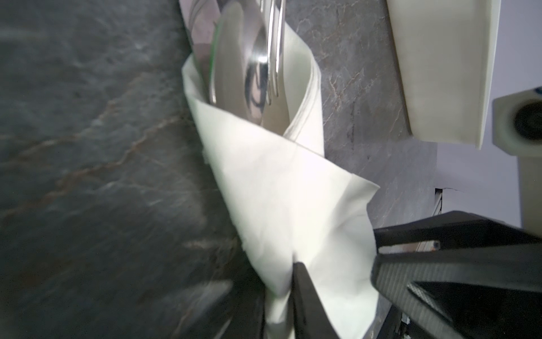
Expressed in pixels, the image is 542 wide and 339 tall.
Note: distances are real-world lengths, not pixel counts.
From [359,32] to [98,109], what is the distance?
166 mm

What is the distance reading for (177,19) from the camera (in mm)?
65

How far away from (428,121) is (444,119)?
0.60 inches

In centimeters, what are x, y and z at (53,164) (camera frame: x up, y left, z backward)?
(0.1, 5.7, -4.9)

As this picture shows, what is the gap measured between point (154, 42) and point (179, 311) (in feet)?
0.297

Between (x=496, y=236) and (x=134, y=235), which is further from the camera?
(x=496, y=236)

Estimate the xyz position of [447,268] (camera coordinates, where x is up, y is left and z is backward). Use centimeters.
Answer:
(-4.2, -7.6, -8.3)

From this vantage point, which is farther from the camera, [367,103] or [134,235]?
[367,103]

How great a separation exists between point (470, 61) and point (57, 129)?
9.89 inches

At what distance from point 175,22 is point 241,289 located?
10.6 centimetres

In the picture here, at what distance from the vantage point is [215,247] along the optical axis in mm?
81

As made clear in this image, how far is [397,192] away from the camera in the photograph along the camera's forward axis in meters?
0.237

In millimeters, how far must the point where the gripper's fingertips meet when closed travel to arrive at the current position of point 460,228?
118

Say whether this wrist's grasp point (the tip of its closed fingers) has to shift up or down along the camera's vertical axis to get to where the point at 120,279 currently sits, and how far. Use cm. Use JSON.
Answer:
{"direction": "up", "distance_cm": 1.7}

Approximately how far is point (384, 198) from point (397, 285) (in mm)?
136

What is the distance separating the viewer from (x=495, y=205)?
42.5 centimetres

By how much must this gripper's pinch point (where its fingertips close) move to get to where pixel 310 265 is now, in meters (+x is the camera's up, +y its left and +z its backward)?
(0.004, -0.020, -0.004)

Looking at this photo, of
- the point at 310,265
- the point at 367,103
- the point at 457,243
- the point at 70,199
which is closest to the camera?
the point at 70,199

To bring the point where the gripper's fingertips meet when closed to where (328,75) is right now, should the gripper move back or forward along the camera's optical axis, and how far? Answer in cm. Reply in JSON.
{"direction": "forward", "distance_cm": 2.9}

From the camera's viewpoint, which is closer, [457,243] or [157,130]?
[157,130]

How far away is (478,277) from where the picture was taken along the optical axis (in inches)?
3.12

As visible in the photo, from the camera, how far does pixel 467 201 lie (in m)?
0.459

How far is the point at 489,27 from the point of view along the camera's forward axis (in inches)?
5.31

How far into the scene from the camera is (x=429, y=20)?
154mm

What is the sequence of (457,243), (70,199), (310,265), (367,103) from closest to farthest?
(70,199) → (310,265) → (457,243) → (367,103)

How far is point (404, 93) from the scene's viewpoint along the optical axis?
0.221 meters

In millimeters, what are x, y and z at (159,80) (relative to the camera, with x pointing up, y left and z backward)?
(27, 38, -63)
